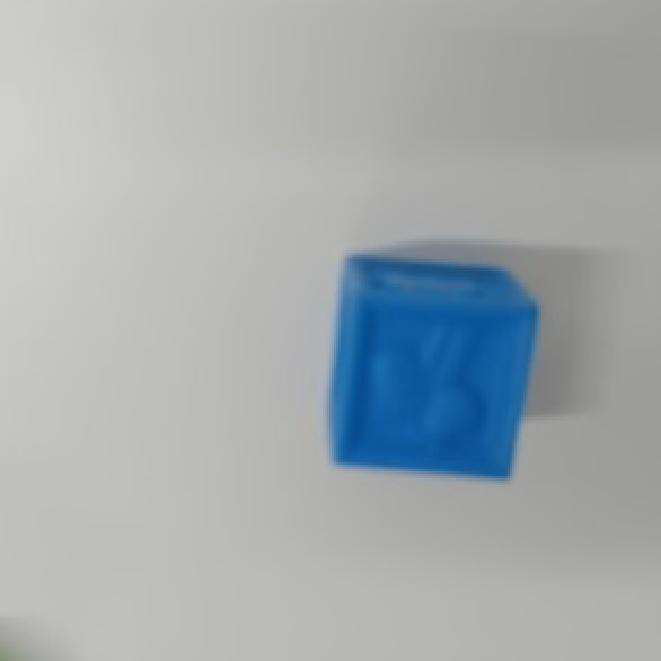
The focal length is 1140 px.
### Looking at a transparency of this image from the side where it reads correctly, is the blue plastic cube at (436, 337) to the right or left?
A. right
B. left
A

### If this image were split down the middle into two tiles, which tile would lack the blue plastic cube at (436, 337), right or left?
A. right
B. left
B

